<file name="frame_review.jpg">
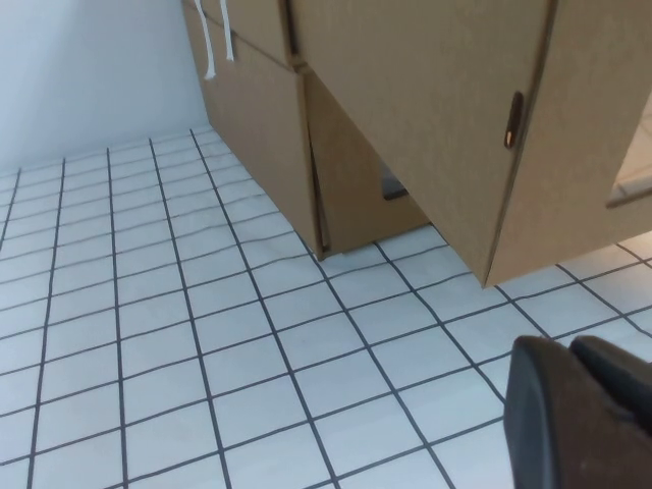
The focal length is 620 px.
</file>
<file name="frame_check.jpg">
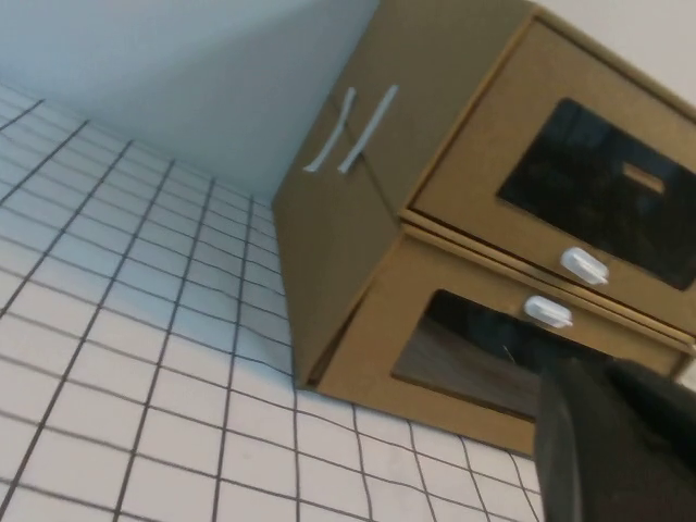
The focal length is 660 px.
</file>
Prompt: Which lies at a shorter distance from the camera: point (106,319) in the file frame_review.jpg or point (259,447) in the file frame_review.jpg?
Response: Point (259,447) in the file frame_review.jpg

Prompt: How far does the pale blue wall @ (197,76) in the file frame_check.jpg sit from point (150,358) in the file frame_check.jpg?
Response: 38.7 cm

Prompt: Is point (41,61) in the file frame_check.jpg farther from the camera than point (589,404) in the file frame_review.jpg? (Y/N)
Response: Y

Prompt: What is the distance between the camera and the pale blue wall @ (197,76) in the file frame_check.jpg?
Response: 70.6 cm

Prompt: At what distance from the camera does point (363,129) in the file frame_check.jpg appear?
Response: 56.6 cm

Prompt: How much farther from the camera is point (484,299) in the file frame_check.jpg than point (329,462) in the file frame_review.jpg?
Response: 15.6 cm

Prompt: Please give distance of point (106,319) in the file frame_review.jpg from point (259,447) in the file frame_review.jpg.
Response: 17.0 cm

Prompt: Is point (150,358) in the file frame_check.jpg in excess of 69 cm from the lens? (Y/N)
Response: N

